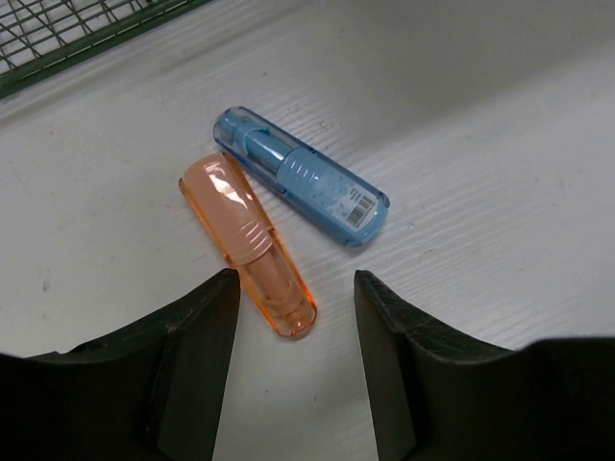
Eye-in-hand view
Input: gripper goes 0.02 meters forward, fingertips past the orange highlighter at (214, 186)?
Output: no
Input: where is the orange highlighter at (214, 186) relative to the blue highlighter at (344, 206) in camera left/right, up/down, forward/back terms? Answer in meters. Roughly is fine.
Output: left 0.05 meters, up 0.01 meters, forward 0.00 meters
